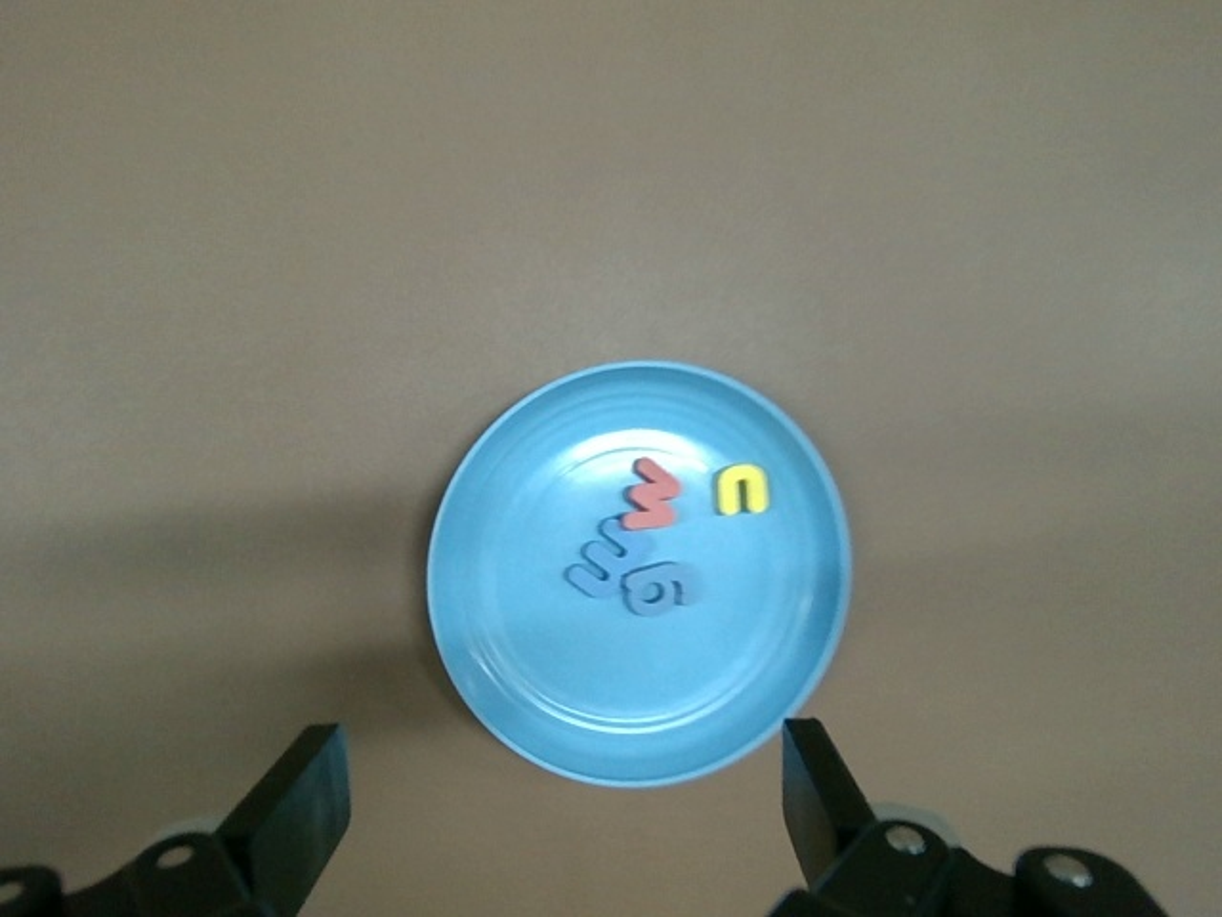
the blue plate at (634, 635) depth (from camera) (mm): 359
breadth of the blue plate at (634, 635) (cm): 20
